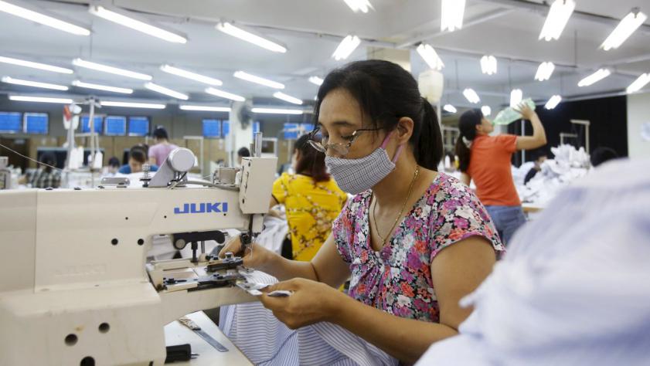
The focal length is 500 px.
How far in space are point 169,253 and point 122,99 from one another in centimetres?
1101

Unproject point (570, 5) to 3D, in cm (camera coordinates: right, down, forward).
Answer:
(182, -132, 372)

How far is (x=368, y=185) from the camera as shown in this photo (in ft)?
4.34

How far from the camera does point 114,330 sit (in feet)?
3.44

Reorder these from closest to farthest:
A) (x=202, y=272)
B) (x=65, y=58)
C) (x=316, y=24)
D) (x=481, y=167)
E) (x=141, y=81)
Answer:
(x=202, y=272) < (x=481, y=167) < (x=316, y=24) < (x=65, y=58) < (x=141, y=81)

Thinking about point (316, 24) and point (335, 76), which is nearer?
point (335, 76)

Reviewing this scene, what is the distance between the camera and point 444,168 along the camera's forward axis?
619 cm

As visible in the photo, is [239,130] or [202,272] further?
[239,130]

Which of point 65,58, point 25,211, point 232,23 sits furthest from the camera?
point 65,58

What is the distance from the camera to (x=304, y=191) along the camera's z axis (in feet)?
10.3

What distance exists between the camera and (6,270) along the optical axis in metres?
1.10

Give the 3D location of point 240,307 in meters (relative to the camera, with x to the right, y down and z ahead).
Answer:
(-0.24, 0.35, 1.42)

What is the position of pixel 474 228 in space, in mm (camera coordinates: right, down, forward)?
(324, 98, 1084)

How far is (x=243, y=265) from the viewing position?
143 cm

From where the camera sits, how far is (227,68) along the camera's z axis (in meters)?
9.83

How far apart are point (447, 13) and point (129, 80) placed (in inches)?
355

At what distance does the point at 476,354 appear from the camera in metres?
0.43

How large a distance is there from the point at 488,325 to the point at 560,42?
28.8ft

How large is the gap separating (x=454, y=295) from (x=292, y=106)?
1267 cm

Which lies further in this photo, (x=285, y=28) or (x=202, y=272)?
(x=285, y=28)

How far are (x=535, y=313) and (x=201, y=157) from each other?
39.4 feet

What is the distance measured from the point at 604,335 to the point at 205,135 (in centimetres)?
1535

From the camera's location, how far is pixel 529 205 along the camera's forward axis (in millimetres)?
4910
